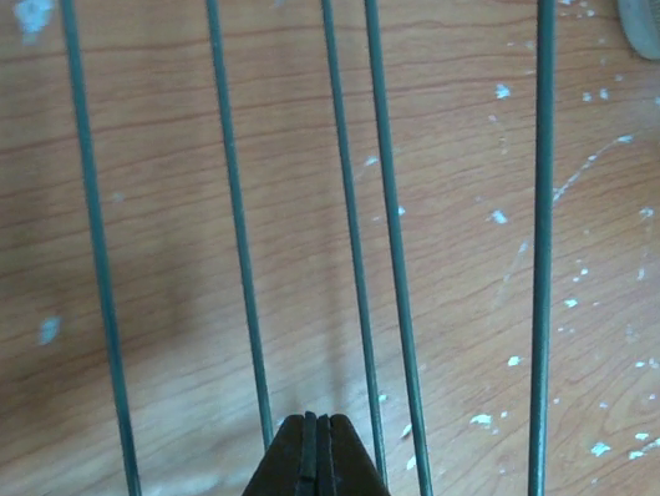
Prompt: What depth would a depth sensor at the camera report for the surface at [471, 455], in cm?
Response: 17.6 centimetres

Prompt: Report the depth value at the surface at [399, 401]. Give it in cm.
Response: 15.8 centimetres

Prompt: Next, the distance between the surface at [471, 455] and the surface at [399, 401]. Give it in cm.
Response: 4.2 centimetres

